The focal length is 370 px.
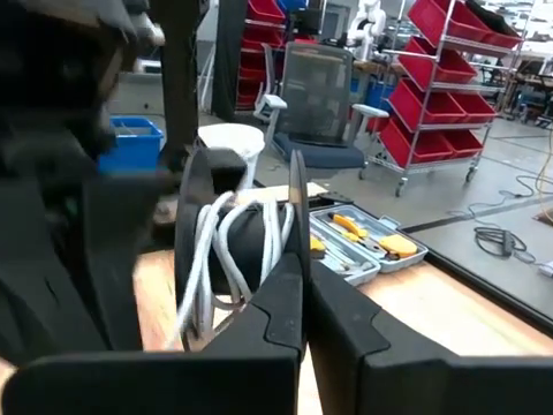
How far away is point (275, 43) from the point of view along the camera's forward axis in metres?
4.609

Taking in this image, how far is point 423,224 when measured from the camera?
2.736 meters

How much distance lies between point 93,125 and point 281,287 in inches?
4.16

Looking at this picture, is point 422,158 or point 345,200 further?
point 422,158

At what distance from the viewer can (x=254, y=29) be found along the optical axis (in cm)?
451.0

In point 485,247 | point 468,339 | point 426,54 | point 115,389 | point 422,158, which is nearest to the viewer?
point 115,389

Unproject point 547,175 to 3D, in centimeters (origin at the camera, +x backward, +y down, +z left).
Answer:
(-414.0, -34.8, -298.6)

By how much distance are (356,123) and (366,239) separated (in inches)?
82.05

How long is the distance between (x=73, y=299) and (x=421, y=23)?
337.9 cm

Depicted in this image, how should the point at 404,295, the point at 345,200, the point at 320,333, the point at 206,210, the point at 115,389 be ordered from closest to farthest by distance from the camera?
the point at 115,389
the point at 320,333
the point at 206,210
the point at 404,295
the point at 345,200

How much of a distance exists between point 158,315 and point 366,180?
123.92 inches

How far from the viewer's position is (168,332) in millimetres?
441

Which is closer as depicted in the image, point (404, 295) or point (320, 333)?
point (320, 333)

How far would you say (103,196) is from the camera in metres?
0.120

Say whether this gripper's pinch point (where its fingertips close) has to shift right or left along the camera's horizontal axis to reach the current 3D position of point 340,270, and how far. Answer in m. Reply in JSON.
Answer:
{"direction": "right", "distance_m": 0.090}

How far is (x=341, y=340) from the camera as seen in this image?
6.7cm

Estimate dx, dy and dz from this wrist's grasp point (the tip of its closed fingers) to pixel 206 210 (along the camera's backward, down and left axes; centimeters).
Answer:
(-1.6, -1.8, 3.1)

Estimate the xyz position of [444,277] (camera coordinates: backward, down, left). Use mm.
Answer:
(-630, 117, -281)

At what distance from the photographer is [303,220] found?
0.106 meters

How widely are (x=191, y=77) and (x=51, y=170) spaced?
419mm

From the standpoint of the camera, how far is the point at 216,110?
4.753 m

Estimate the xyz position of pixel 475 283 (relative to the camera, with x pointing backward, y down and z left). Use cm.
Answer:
(-61.0, 12.3, -32.3)

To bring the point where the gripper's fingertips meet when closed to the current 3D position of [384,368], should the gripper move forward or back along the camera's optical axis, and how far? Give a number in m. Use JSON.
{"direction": "back", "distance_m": 0.058}

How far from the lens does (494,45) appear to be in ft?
10.265

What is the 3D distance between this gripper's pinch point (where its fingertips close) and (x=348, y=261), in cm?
51.2

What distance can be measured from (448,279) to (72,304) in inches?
25.12

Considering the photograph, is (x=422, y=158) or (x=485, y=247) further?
(x=422, y=158)
